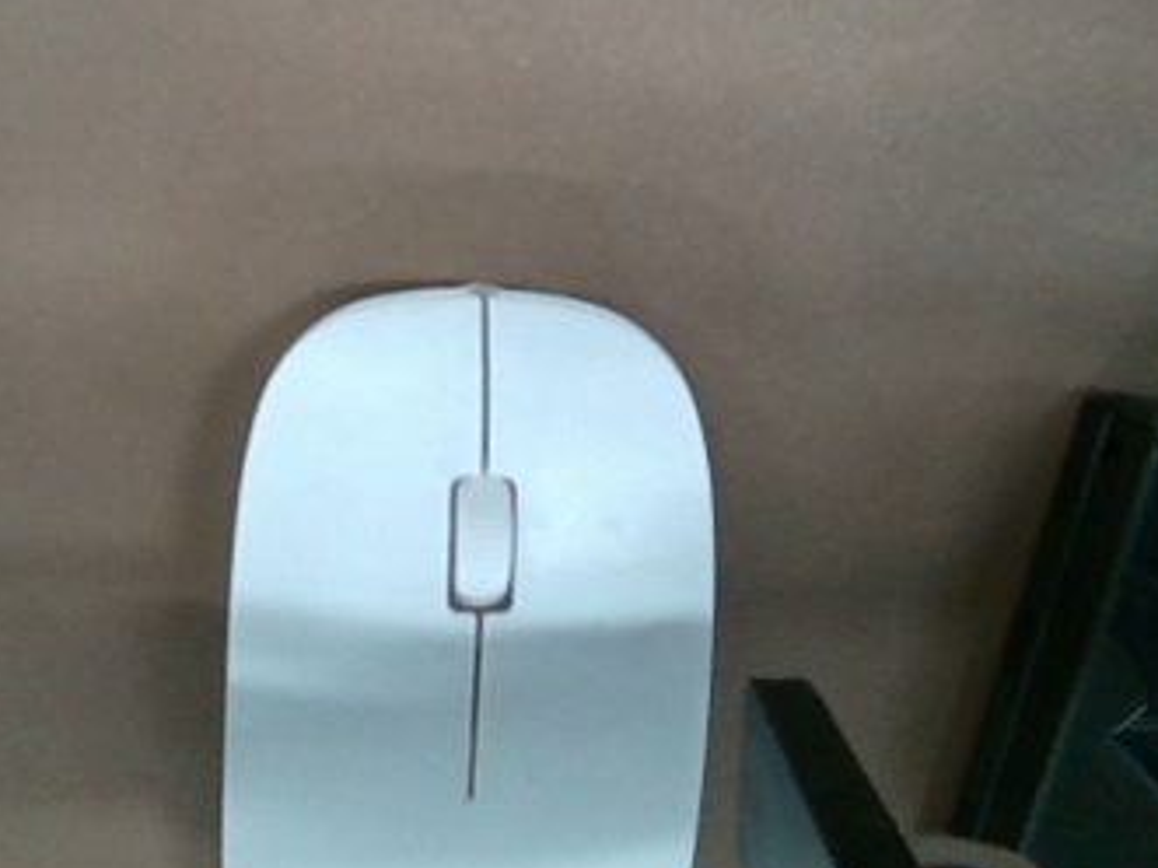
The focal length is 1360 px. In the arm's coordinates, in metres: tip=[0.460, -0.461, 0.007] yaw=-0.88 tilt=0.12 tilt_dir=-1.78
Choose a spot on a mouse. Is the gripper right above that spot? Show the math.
Mouse: at (470, 621)
Spot straight below the gripper: (346, 773)
Gap right in the image ~ 0.015 m
Gap up in the image ~ 0.023 m
Image right, in the arm's axes = (cos(yaw), sin(yaw)) = (cos(-0.88), sin(-0.88)) = (0.637, -0.771)
Image up, in the arm's axes = (-sin(yaw), cos(yaw)) = (0.771, 0.637)
Move = gap right * image right + gap up * image up = 0.015 * (0.637, -0.771) + 0.023 * (0.771, 0.637) = (0.027, 0.003) m
Goal = tip + move = (0.460, -0.461) + (0.027, 0.003) = (0.487, -0.458) m
Length of the move = sqrt(0.027**2 + 0.003**2) = 0.027 m
Lined up (within 0.02 m)? 0.027 >= 0.02, so no
